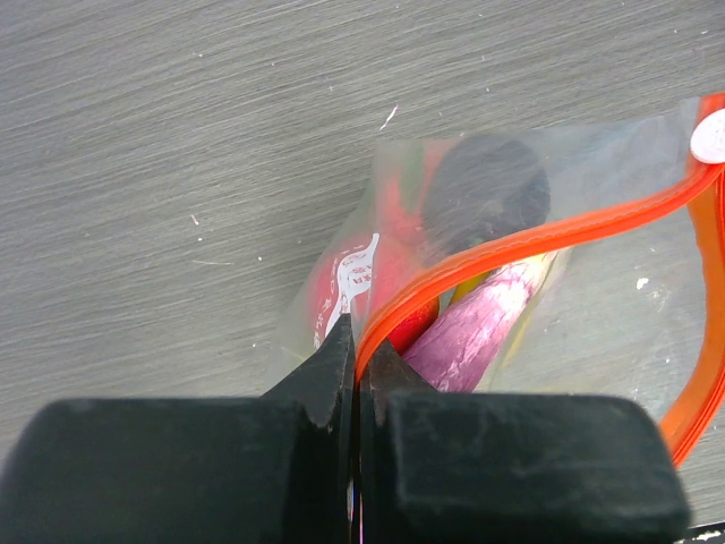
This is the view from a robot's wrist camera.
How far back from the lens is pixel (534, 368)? 35.2 centimetres
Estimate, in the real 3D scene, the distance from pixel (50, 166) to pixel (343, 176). 26.6 centimetres
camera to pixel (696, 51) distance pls 34.6 centimetres
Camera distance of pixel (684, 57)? 34.7 centimetres
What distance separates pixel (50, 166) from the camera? 39.3 centimetres
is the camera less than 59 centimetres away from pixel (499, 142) yep
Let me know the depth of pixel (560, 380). 35.0 centimetres
